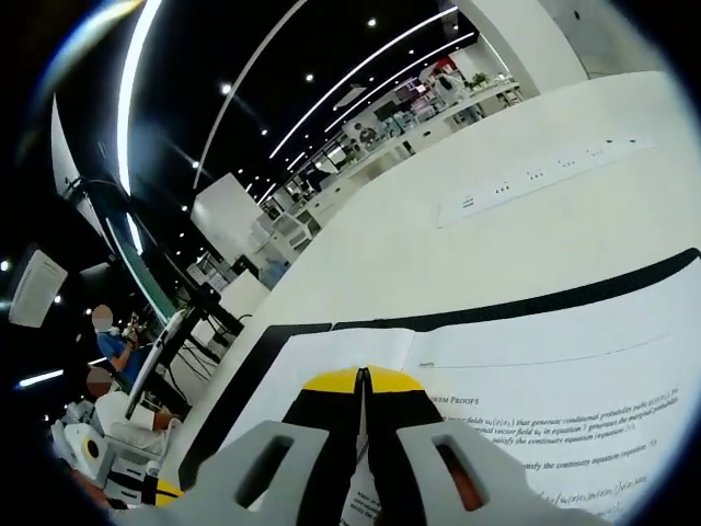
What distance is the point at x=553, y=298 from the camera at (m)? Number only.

0.089

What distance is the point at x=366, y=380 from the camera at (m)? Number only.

0.102

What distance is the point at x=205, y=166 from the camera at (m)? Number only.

3.401

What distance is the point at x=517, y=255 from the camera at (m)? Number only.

0.133

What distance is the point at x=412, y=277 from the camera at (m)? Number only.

0.204

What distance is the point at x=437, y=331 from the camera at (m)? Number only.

0.126

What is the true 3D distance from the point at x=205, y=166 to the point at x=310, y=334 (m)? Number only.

4.738

